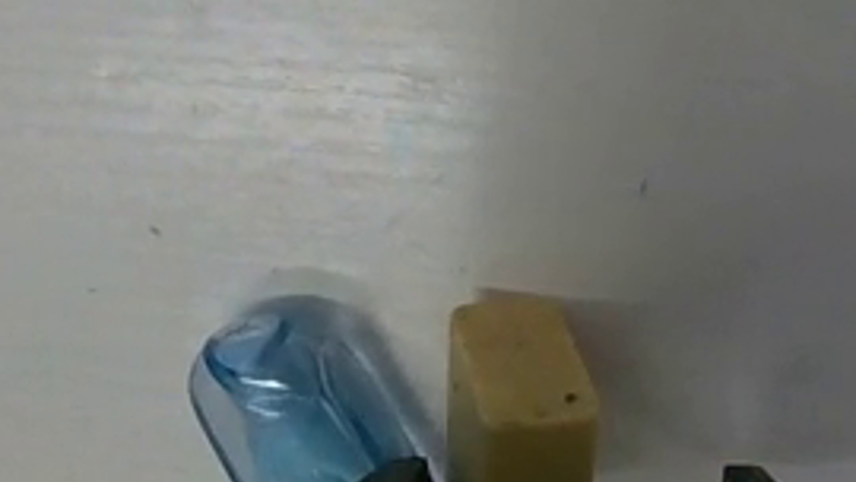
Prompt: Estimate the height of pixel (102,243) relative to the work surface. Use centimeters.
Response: 0.0

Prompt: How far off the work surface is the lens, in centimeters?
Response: 11.8

